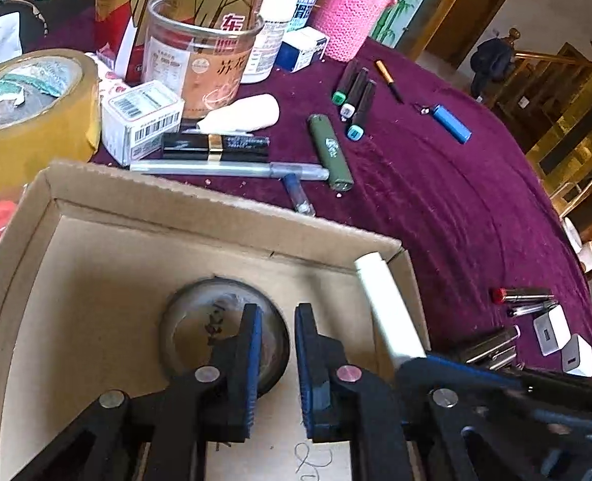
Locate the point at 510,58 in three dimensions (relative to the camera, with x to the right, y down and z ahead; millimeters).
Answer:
(2124, -1725, 2111)

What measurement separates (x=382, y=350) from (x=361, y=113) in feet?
0.781

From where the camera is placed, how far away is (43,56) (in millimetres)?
136

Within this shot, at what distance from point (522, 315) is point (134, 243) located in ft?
1.147

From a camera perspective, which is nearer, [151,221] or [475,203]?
[151,221]

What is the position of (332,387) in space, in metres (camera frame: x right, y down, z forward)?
(0.010, 0.039, 0.076)

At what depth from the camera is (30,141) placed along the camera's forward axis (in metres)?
0.114

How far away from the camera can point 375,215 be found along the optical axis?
0.789 feet

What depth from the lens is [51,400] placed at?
3.71 inches

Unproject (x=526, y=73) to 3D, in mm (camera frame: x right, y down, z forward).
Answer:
(2540, -1768, 2339)

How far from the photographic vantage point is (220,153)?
0.639 ft

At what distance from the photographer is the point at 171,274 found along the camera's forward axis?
151mm

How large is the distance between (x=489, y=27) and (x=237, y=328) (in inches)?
223.89

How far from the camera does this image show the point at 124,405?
2.46 inches

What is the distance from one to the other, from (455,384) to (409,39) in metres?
1.390

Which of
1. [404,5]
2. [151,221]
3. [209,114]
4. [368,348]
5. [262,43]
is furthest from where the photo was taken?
[404,5]

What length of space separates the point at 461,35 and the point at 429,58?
34.31 inches

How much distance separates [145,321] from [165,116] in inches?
4.88

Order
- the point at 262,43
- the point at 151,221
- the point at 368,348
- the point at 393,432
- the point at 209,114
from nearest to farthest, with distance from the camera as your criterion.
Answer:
the point at 393,432, the point at 151,221, the point at 368,348, the point at 209,114, the point at 262,43

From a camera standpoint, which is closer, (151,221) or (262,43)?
(151,221)

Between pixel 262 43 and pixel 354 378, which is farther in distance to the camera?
pixel 262 43

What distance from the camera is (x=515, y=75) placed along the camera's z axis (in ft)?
7.559

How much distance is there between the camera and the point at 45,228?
0.402 feet
